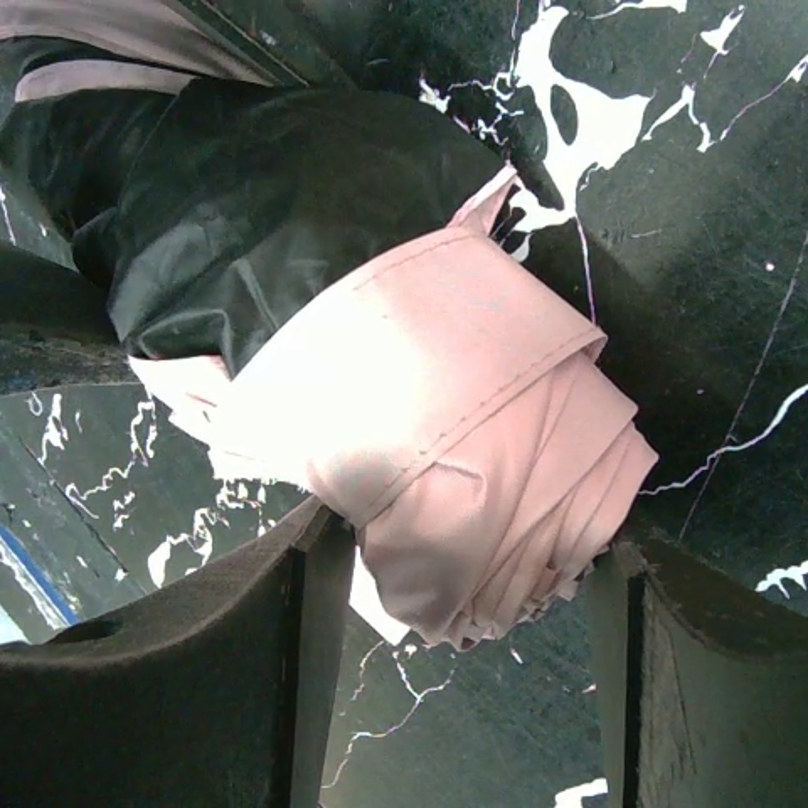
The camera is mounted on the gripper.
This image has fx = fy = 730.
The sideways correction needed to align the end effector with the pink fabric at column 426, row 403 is 4 mm to the left.
